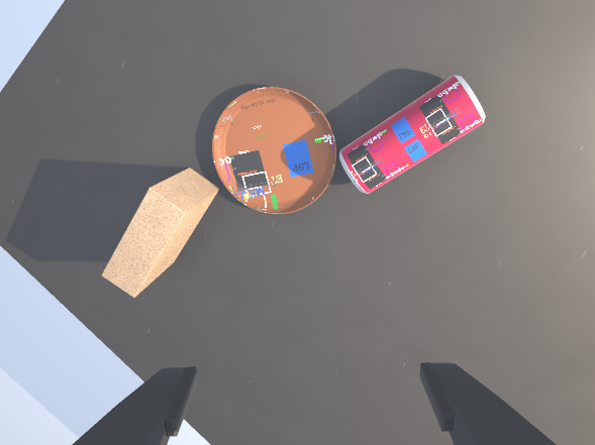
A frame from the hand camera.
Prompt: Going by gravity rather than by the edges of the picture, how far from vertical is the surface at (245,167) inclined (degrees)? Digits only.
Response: 90

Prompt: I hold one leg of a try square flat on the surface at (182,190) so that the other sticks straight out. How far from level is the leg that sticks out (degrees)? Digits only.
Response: 0

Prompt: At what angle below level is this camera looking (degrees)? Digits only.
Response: 68

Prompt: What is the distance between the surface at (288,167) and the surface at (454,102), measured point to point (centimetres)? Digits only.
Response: 18.3

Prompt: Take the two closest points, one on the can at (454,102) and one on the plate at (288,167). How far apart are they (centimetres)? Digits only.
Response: 0.6

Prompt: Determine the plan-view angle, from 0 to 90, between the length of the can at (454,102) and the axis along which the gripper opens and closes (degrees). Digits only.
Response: 34

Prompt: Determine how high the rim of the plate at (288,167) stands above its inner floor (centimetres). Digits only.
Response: 1.1

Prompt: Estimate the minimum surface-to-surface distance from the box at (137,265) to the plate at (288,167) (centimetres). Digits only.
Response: 1.3

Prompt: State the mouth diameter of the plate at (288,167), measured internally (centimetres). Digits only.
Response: 13.4

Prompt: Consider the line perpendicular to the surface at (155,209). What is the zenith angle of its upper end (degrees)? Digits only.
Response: 0

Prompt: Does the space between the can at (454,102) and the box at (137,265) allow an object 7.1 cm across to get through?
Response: yes

